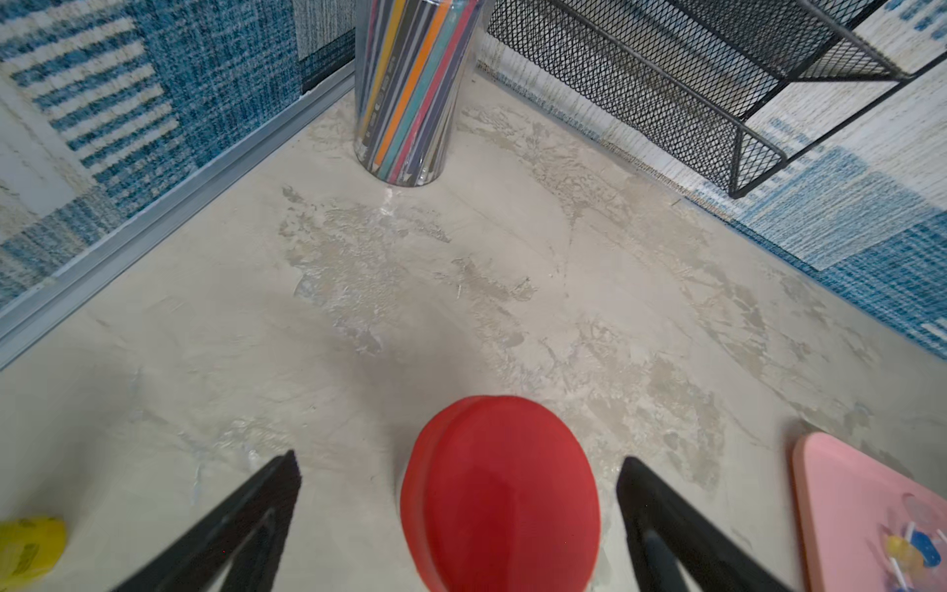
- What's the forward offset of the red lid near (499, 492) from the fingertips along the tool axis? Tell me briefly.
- The red lid near (499, 492): 6 millimetres.
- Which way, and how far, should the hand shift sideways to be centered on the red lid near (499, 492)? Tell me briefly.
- Close to 13 millimetres to the right.
